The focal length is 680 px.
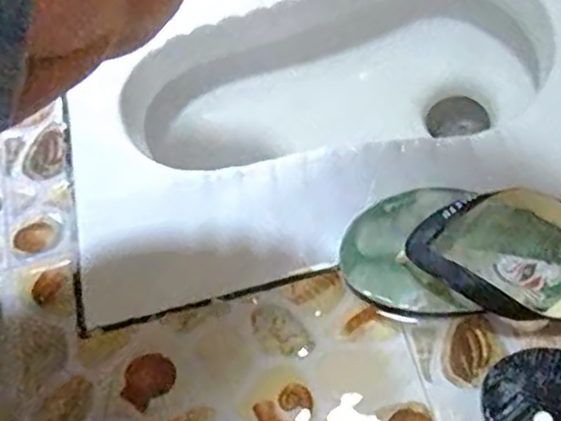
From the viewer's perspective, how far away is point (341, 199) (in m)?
0.576

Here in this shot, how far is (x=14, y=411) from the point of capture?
54.0 cm

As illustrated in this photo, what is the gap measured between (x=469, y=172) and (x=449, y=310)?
0.407ft

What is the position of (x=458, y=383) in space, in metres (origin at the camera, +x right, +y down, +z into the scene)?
(0.135, 0.130, 0.497)

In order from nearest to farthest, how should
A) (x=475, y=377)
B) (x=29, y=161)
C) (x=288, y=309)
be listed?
(x=475, y=377), (x=288, y=309), (x=29, y=161)

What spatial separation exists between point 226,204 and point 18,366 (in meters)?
0.206

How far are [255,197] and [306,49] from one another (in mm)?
253

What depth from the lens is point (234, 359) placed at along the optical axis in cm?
54.0

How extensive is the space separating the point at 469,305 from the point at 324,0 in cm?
39.3

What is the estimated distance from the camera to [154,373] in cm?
54.4

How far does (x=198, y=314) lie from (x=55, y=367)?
115 mm

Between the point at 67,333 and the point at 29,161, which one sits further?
the point at 29,161

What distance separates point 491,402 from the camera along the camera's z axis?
45.2 centimetres

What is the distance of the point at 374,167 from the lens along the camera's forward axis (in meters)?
0.583

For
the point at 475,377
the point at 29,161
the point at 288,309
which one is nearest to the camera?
the point at 475,377

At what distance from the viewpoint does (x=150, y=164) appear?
646 millimetres

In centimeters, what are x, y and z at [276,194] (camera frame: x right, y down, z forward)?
(-0.2, -1.4, 60.1)

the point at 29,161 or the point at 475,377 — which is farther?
the point at 29,161

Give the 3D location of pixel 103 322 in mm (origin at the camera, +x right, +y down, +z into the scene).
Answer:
(-140, 91, 573)

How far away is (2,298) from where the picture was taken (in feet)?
1.962

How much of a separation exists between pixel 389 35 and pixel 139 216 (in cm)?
37.3

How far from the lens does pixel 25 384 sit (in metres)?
0.551
